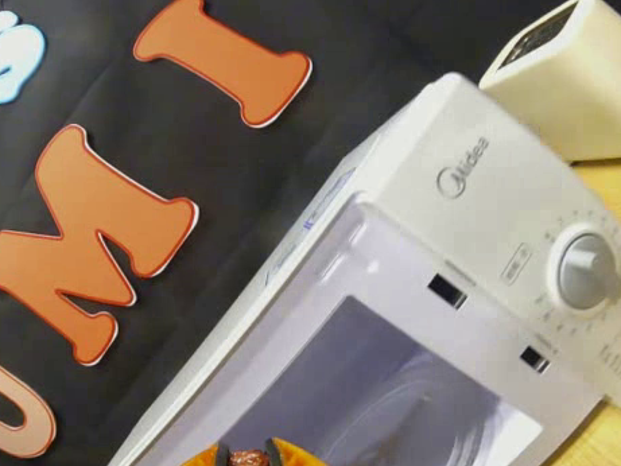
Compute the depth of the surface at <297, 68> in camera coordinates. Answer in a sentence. The z-distance from the camera to the surface at <297, 68> is 67 centimetres.
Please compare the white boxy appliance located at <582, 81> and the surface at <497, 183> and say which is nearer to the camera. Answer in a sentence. Comparing the white boxy appliance located at <582, 81> and the surface at <497, 183>, the smaller distance from the camera belongs to the surface at <497, 183>.
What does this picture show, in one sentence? A white Midea microwave is seen at a tilt beside a black surface decorated with large colourful letters, with a cream-coloured object nearby.
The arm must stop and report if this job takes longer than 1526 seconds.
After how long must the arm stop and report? 1526 seconds
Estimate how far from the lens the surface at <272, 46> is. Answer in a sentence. The photo places the surface at <272, 46> at a depth of 67 centimetres.
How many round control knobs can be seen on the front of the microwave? One
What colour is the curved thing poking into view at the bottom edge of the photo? Orange
